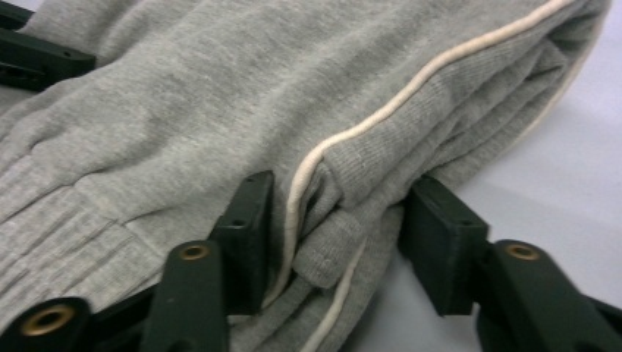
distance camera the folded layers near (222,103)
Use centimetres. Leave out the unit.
9.6
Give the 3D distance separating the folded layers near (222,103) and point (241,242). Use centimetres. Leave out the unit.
4.9
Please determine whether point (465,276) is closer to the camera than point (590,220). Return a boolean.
true
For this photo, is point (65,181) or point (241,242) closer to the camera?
point (241,242)
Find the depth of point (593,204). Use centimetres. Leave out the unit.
10.0
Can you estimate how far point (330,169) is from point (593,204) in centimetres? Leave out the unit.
9.1
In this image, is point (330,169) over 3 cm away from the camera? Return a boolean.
true
